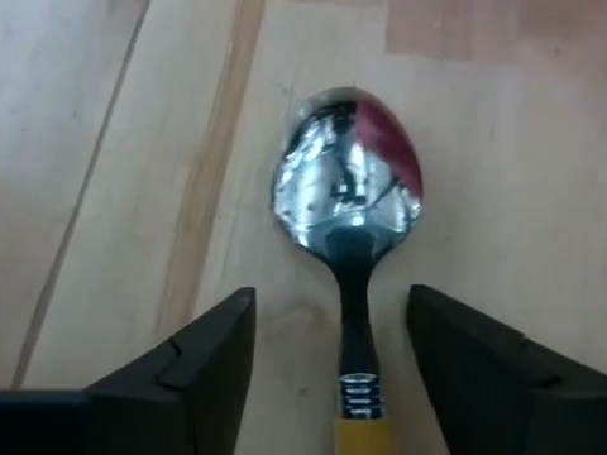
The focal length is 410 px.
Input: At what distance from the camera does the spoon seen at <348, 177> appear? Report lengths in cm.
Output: Estimated at 10.3 cm.
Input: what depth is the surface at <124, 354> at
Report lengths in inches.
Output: It's about 4.3 in away.
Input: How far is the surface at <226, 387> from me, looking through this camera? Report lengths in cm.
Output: Roughly 7.6 cm from the viewpoint.
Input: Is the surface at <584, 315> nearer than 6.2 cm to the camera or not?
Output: No.
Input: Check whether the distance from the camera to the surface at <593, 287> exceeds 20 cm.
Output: No.
